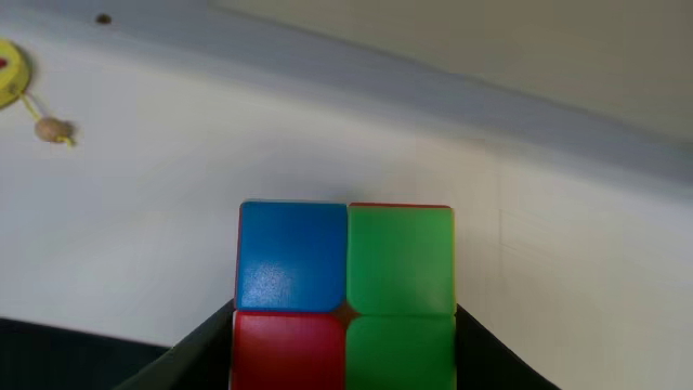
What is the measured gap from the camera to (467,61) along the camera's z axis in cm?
23.3

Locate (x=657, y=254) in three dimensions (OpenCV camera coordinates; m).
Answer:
(0.201, 0.036, 0.226)

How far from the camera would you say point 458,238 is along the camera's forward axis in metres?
0.20

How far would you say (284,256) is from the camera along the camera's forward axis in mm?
79

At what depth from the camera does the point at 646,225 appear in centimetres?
23.4

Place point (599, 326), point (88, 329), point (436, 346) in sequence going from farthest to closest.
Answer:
point (599, 326), point (88, 329), point (436, 346)

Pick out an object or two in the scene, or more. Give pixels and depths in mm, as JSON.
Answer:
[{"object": "puzzle cube", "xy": [345, 270], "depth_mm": 79}]

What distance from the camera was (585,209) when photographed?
0.23 meters

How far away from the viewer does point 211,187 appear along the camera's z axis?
0.18m

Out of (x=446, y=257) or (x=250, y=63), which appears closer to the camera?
(x=446, y=257)

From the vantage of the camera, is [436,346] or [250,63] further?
[250,63]

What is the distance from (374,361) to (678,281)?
0.816 ft

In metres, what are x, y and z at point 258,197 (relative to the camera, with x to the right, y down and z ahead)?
(-0.044, 0.000, 0.182)

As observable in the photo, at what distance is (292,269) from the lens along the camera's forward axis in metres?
0.08

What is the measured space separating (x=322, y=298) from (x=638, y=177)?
27.9 centimetres

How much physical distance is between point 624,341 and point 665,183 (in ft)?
0.44

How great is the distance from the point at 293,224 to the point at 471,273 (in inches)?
5.51

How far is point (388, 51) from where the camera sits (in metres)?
0.24
